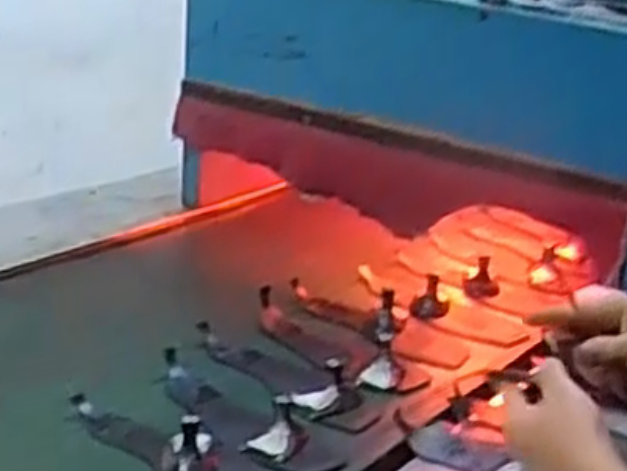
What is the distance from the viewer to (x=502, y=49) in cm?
126.2

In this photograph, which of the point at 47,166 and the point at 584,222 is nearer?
the point at 584,222

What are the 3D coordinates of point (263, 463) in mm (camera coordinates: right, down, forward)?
(-44, 201, 972)

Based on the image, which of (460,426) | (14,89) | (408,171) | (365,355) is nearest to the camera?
(460,426)

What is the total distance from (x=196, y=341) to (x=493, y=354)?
32.4 centimetres

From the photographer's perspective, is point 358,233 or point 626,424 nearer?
point 626,424

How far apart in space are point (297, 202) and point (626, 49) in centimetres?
49.2

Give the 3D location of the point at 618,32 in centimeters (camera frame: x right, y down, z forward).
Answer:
(33.0, -22.0, 117.5)

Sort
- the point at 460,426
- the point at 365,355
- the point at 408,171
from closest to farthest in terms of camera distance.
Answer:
the point at 460,426
the point at 365,355
the point at 408,171

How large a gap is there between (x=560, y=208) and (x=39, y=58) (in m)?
1.514

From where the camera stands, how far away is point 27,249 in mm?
1396

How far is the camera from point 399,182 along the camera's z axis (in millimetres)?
1399

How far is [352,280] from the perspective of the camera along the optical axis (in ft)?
4.624

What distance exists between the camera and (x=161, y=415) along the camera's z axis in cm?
102.0

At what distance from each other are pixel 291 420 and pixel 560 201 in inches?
17.45

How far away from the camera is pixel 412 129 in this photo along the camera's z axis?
53.54 inches

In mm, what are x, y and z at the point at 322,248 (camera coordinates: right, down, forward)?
(12, 16, 1425)

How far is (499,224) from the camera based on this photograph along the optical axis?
161.1cm

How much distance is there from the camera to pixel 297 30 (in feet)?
4.575

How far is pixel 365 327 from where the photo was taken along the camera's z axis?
124.3 cm

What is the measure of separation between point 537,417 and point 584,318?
0.147m

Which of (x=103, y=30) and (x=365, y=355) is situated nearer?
(x=365, y=355)

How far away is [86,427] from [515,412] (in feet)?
1.337
